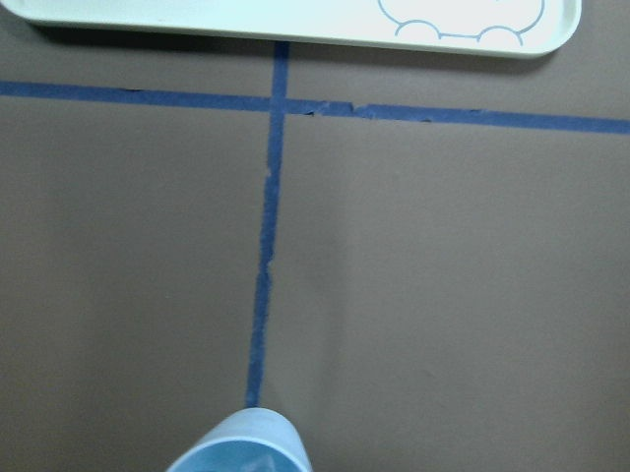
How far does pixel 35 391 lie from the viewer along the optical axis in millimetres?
279

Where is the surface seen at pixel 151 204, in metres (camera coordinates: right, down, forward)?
(-0.105, -0.019, 0.290)

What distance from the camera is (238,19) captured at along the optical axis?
299mm

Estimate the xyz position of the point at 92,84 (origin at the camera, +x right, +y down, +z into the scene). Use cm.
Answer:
(-14.6, -9.8, 29.6)

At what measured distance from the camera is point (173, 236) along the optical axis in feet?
0.947

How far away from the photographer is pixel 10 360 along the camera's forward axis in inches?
11.02

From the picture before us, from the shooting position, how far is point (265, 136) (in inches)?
11.62

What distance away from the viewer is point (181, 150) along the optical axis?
29.3cm

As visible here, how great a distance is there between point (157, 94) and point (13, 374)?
0.645 ft

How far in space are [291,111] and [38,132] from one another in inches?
6.43

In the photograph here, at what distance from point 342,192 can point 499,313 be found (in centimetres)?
12.6

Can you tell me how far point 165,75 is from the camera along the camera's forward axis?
297mm

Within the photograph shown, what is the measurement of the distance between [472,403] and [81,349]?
246 millimetres

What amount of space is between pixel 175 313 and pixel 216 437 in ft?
0.330

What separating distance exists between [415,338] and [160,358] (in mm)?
159

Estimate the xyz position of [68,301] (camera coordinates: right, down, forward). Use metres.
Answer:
(-0.155, 0.042, 0.284)

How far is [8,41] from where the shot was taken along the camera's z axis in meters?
0.297

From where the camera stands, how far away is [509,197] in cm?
29.5
